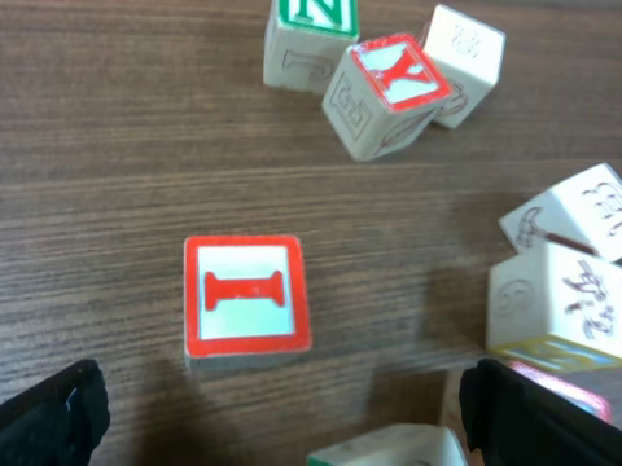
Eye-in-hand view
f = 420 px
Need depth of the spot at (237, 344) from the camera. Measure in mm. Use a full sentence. The depth of the spot at (237, 344) is 103 millimetres.
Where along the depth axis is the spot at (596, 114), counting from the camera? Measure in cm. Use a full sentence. The spot at (596, 114) is at a depth of 22.1 centimetres.
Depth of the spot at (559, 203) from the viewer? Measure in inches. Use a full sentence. Along the camera's viewing axis, the spot at (559, 203) is 5.7 inches out.
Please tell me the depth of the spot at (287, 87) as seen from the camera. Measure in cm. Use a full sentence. The spot at (287, 87) appears at a camera distance of 17.1 centimetres.
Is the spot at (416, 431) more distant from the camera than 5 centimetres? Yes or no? yes
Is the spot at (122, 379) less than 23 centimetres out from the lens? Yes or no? yes
